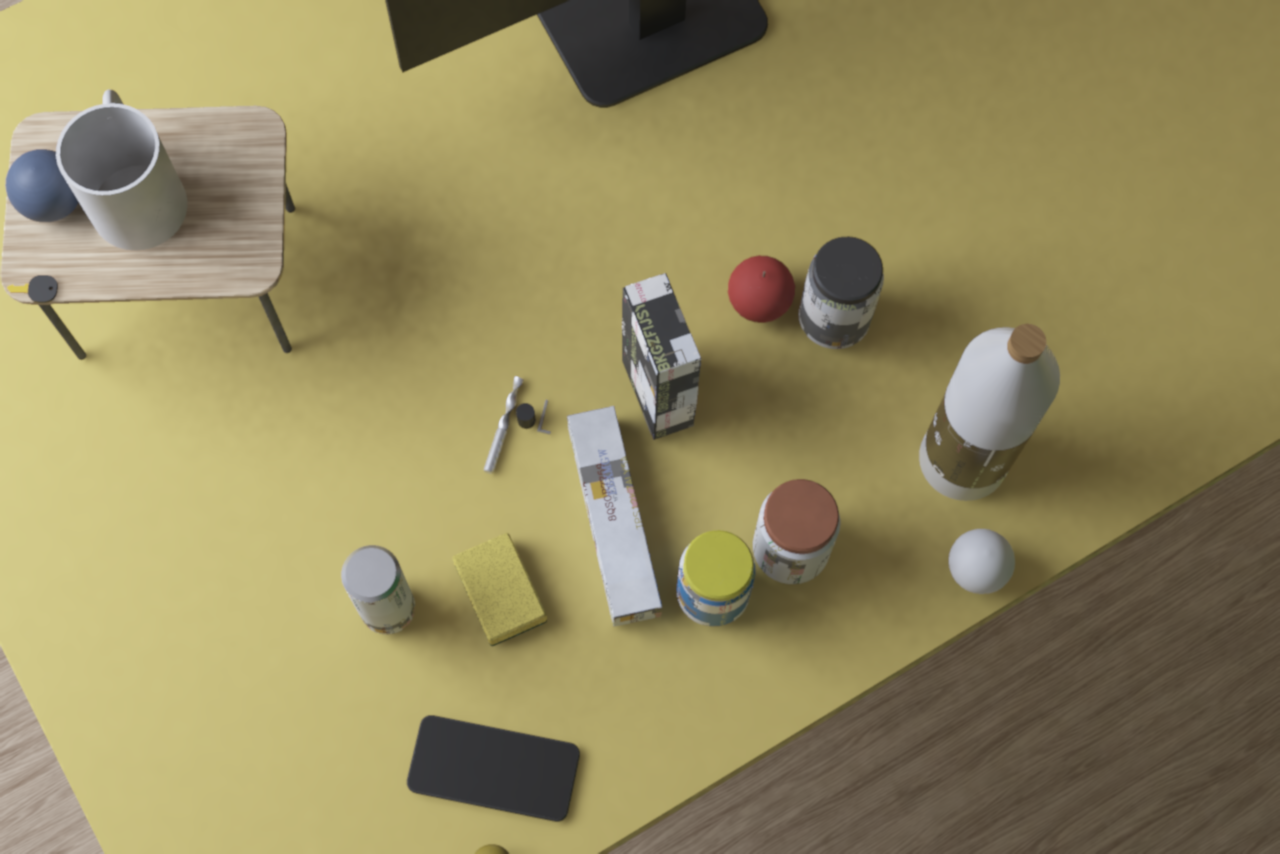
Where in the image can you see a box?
(659,356)

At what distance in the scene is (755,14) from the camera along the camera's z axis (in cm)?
200.6

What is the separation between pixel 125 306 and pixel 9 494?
0.726 feet

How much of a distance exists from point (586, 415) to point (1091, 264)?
549mm

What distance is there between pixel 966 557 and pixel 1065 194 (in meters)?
0.433

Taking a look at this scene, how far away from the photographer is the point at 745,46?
1999 mm

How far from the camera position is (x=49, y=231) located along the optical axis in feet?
5.655

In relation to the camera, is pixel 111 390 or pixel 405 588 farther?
pixel 111 390

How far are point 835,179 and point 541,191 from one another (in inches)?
12.08

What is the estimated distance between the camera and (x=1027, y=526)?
6.001 feet

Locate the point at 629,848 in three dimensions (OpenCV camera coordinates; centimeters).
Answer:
(-1.4, 57.6, 255.4)

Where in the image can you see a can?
[378,589]

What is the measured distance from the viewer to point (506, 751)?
1.742 meters

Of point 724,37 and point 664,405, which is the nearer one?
point 664,405

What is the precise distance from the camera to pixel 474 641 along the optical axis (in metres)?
1.785

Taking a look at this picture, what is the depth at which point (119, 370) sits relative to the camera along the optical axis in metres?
1.873

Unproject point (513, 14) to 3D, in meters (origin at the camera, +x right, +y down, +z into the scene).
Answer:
(-0.127, -0.415, 1.880)

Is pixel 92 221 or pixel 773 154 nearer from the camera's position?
pixel 92 221

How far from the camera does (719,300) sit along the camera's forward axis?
1905 millimetres
